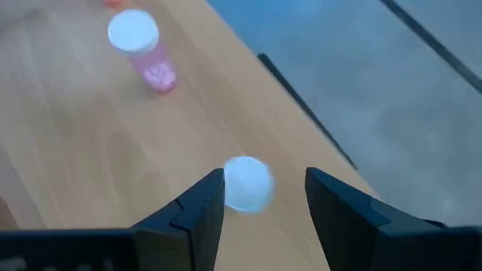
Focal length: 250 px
the white cap at pixel (132, 31) left or right of hand ... Left
forward gap from the jaw tips along the tool axis to the white cap at pixel (132, 31) ... 2.1 inches
